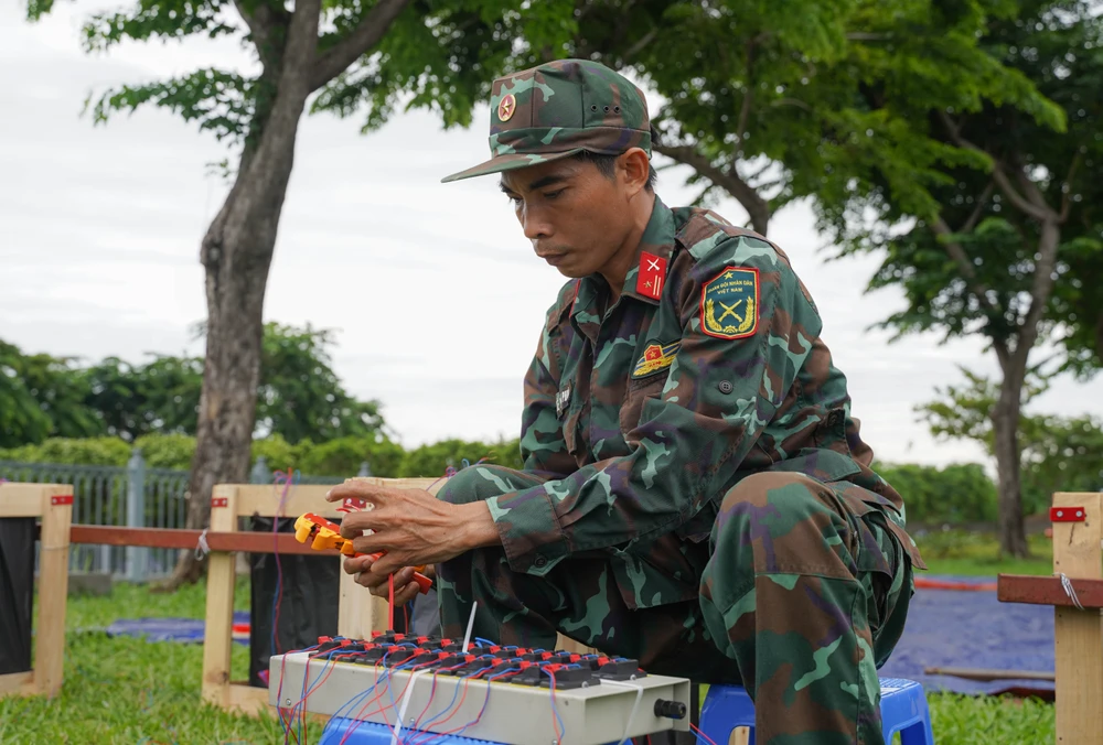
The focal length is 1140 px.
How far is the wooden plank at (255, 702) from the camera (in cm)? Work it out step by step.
Edges: (228, 700), (274, 708)
Actual span ~ 16.7 cm
Span in the image = sqrt((274 - 228)**2 + (708 - 700)**2) = 47 px
Depth = focal length * actual span / span in the image = 1140 * 16.7 / 47 = 405.1 cm
